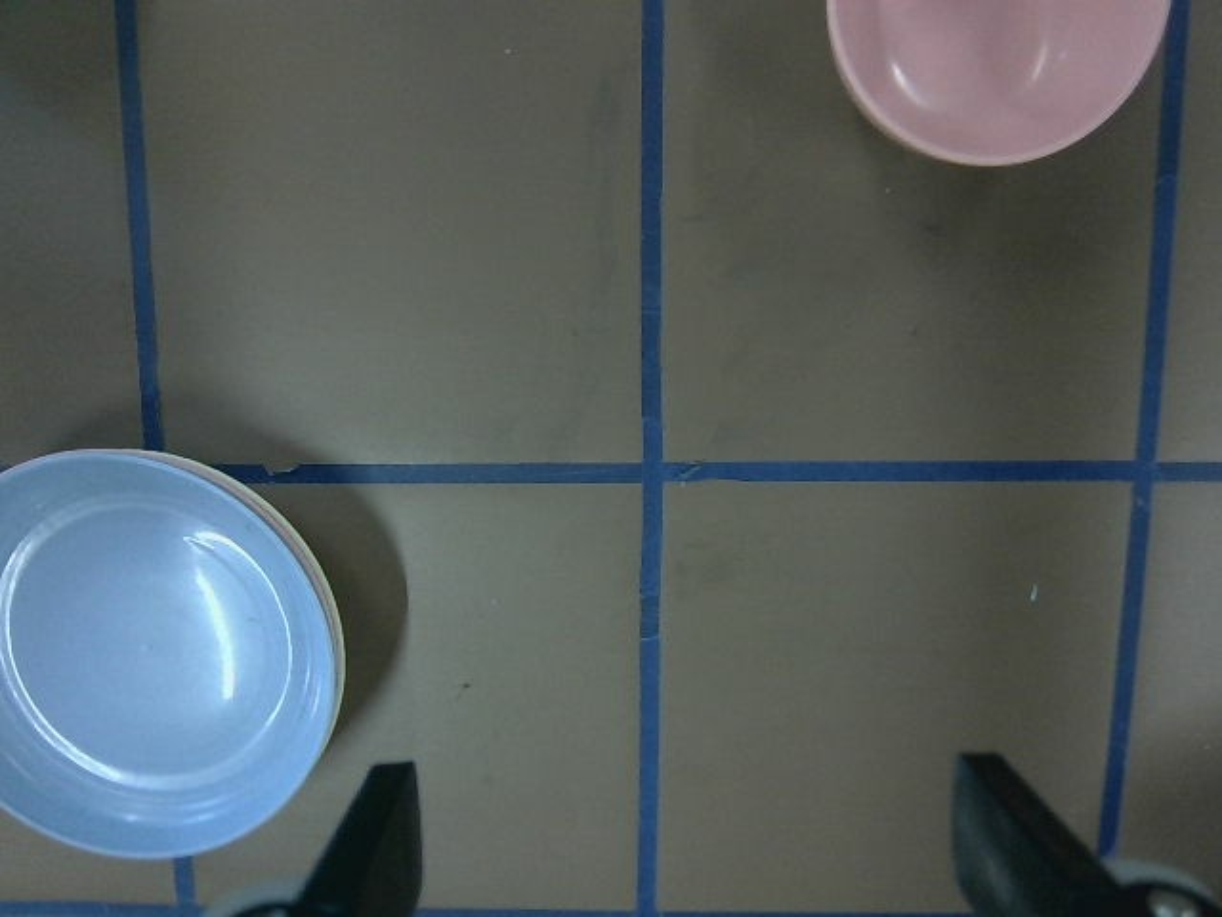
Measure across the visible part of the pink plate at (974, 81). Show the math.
Real size ≈ 11.8 cm
Edge pixels: (846, 83), (1137, 83)
Size in the image = 1137 - 846 = 291 px
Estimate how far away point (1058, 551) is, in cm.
43.4
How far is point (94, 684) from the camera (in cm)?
44.7
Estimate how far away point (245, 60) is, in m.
0.413
